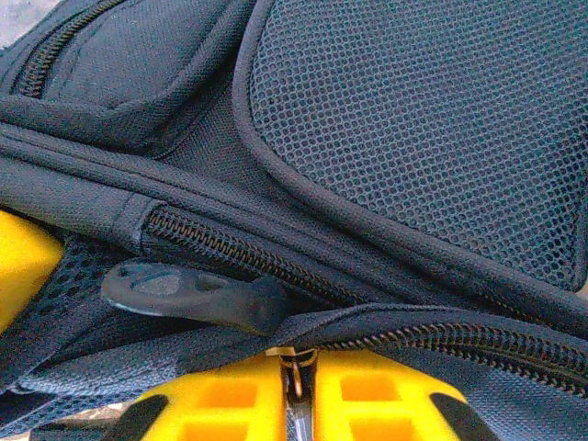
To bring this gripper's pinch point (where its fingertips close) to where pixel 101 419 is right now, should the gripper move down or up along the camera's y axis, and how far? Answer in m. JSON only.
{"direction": "down", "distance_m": 0.051}

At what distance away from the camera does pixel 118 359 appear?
7.8cm

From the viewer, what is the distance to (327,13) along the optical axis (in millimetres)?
110

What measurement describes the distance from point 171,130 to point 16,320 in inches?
2.61

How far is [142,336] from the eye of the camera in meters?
0.090

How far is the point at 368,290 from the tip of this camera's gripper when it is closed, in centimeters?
2.5

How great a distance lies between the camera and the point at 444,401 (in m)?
0.061

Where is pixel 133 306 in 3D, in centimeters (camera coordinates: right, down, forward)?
(-3.1, 1.6, 6.8)

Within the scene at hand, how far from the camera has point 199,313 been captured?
70 mm

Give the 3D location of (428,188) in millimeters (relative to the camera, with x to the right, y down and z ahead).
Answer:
(36, -9, 97)

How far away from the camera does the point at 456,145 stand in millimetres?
100

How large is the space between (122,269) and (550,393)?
10.1 cm

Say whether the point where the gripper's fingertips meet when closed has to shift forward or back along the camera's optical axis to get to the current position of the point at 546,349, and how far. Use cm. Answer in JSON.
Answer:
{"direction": "back", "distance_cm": 2.0}

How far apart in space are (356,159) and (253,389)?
0.208 ft

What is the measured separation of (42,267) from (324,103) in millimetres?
82

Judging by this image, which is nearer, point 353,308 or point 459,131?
point 353,308

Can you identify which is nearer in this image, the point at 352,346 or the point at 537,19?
the point at 352,346

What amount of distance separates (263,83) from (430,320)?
0.077 m

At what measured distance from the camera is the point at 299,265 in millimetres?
90

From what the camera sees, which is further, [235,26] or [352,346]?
[235,26]

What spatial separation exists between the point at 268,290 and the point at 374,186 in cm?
4.1

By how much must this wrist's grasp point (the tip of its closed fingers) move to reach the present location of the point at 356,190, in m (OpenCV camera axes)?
(0.015, -0.044, 0.004)

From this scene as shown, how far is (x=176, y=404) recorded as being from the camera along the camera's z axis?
0.202ft

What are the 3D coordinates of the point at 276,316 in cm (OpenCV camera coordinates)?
(-0.4, 2.1, 7.8)

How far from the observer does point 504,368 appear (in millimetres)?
76
